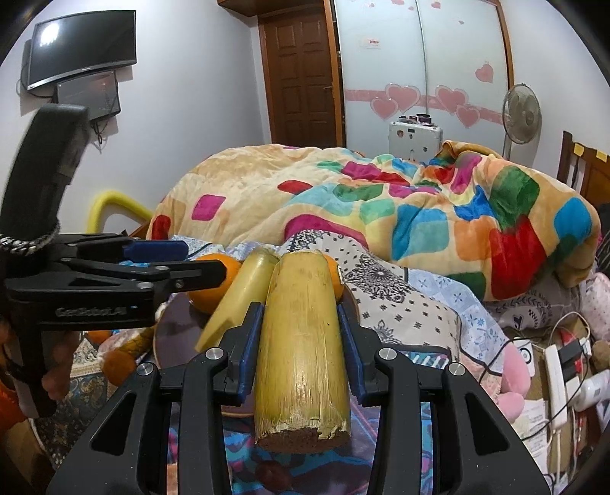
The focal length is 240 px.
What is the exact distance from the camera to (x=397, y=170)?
2.625 feet

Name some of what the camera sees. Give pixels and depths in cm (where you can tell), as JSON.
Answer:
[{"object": "plate", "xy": [175, 343], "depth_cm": 19.1}, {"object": "orange", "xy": [212, 300]}]

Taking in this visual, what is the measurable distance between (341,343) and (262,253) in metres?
0.118

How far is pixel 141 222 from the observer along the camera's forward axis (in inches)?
48.94

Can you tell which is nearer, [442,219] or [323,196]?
[442,219]

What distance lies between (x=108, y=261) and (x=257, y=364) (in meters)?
0.141

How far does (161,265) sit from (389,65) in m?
2.040

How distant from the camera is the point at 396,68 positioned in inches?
50.83

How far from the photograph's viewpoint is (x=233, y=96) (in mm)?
1897

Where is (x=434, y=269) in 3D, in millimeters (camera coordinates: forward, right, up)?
(363, 238, -30)

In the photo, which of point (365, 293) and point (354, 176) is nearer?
point (365, 293)

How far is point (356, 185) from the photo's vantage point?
64.8 centimetres

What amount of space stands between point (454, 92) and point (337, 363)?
81.94 inches

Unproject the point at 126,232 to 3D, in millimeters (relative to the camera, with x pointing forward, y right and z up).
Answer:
(1141, -1032, 123)

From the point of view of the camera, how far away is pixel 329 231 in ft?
1.276

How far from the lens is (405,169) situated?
0.805 m

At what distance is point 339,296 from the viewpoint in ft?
0.668

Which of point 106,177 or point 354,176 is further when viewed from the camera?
point 106,177
